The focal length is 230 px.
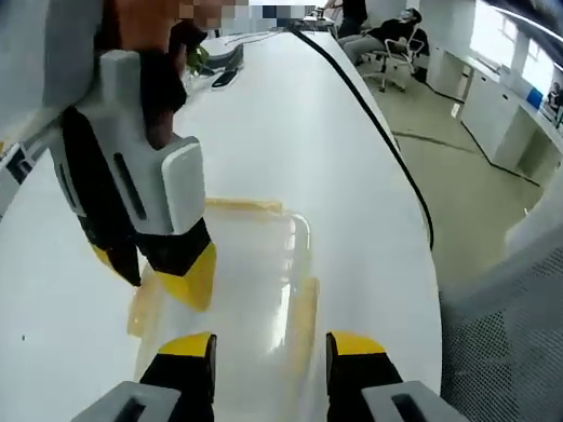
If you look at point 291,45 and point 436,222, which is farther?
point 436,222

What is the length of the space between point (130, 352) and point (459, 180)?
1940mm

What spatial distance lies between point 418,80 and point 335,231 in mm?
3544

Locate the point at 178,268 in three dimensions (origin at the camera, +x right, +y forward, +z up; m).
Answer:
(-0.041, 0.082, -0.022)

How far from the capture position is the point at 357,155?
314mm

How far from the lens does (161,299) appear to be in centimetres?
20.5

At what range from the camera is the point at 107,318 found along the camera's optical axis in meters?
0.189

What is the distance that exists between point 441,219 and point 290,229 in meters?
1.319

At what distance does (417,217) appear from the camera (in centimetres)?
24.3

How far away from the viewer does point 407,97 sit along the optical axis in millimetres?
2113

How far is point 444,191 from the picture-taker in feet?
4.174

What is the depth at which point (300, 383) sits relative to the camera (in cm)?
15.0

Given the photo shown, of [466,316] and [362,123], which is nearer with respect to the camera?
[466,316]

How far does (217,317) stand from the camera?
0.192 meters

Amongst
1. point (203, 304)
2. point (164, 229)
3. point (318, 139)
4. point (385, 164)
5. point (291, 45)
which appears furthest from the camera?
point (291, 45)

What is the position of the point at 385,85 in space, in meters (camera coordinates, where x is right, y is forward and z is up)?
(1.208, 2.212, 1.504)

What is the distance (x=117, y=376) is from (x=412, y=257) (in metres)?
0.349

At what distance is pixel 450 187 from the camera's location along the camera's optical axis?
4.251 ft

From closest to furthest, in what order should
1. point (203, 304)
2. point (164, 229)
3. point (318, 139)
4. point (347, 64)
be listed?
point (164, 229), point (203, 304), point (318, 139), point (347, 64)

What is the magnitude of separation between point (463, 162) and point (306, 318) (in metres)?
2.031

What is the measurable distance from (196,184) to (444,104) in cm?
320.0

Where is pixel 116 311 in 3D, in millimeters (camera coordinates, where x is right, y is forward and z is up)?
(-194, 196, -112)

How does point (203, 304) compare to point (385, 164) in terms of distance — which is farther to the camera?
point (385, 164)
